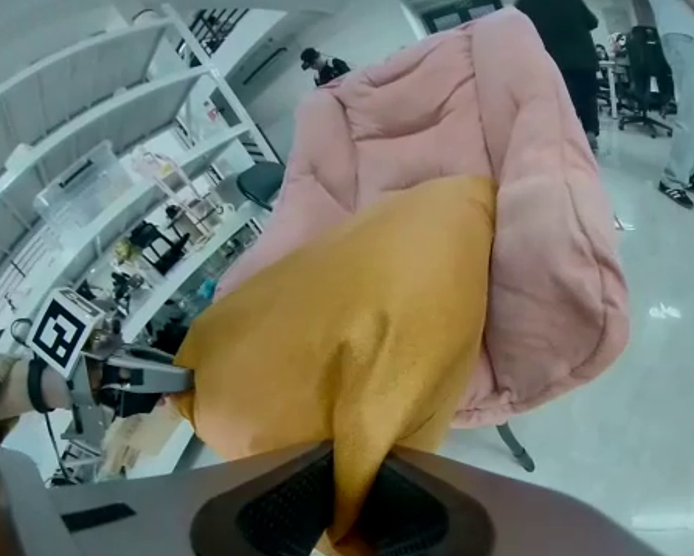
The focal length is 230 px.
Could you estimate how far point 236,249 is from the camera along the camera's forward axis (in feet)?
5.728

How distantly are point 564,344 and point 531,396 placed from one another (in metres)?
0.058

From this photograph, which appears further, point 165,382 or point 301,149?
point 301,149

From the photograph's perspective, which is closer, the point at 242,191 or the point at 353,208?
the point at 353,208

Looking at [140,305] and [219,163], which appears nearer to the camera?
[140,305]

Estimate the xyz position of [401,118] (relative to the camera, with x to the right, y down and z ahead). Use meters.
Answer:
(0.131, -0.401, 0.542)

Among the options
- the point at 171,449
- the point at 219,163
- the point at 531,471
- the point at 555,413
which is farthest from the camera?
the point at 219,163

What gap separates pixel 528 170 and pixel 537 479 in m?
0.676

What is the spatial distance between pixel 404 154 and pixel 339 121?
0.222 metres

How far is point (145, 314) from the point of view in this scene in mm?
783

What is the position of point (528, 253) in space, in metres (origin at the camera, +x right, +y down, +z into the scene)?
(0.152, -0.026, 0.171)

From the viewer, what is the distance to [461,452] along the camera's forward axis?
49.4 cm

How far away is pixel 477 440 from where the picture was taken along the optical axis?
501 mm

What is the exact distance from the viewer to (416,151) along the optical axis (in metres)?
0.547

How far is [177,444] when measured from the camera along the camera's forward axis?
78.3cm

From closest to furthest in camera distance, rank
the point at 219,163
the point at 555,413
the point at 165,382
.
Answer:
the point at 165,382
the point at 555,413
the point at 219,163

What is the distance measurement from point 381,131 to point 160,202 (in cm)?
138.4

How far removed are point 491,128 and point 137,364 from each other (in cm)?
66.9

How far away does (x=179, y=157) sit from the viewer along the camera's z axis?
941mm

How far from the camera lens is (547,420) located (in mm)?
445

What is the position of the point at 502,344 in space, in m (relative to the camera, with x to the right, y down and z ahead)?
(0.147, 0.057, 0.190)

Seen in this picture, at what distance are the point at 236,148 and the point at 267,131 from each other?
4008mm

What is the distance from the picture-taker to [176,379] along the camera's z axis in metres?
0.217
